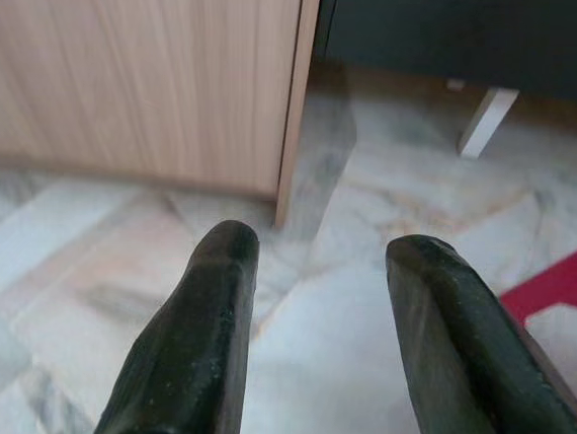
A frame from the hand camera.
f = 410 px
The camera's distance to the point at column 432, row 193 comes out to 31.0 inches.
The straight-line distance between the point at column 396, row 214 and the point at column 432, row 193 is 3.9 inches.
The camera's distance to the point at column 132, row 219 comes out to 26.4 inches.
